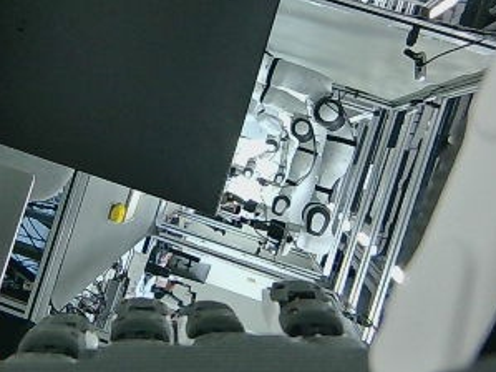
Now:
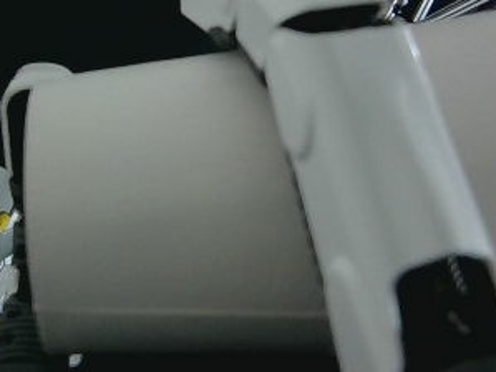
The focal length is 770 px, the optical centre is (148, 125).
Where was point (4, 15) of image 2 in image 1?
[41, 41]
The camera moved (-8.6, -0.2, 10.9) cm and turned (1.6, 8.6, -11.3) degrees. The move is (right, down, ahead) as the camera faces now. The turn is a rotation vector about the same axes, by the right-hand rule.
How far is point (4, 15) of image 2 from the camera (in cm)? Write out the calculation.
In image 1: (41, 41)
Lens distortion: small
Corrected for the turn = (41, 41) rotated by (-1.6, -8.6, 11.3) degrees = (-62, 29)
Shift in x = -62 - 4 = -66 px
Pixels from centre = -62 - 148 = -210 px
Depth = (focal length * move right - pixels from centre * move ahead) / shift = (770 * (-8.6) - (-210) * 10.9) / (-66) = (-6622 - (-2289)) / (-66) = -4333 / (-66) = 65.7 cm
